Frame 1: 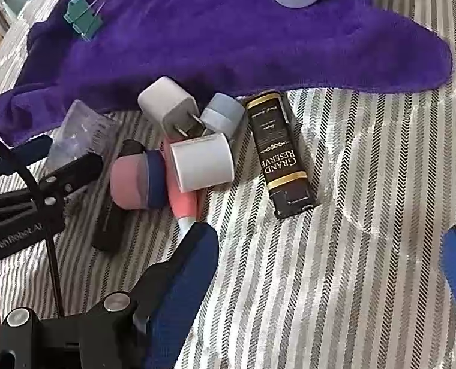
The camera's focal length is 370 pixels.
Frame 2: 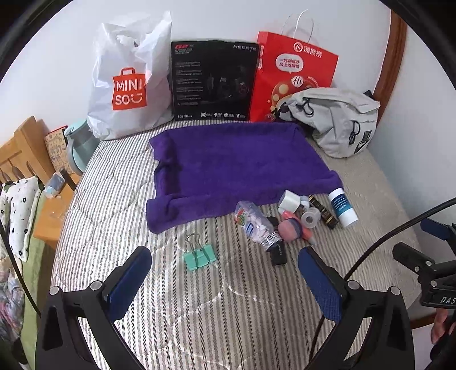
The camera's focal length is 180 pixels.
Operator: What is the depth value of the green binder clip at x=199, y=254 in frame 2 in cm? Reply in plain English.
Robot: Looks like 23.1 centimeters.
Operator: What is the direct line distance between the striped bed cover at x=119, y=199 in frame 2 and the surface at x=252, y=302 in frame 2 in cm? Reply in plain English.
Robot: 28.8 centimeters
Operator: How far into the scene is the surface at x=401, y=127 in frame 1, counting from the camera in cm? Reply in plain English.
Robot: The surface at x=401, y=127 in frame 1 sits about 18.8 centimeters away.
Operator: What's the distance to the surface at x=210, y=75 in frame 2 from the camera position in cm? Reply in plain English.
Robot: 35.6 centimeters from the camera.
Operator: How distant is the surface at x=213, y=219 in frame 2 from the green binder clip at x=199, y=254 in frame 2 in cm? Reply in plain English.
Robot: Looks like 6.7 centimeters.
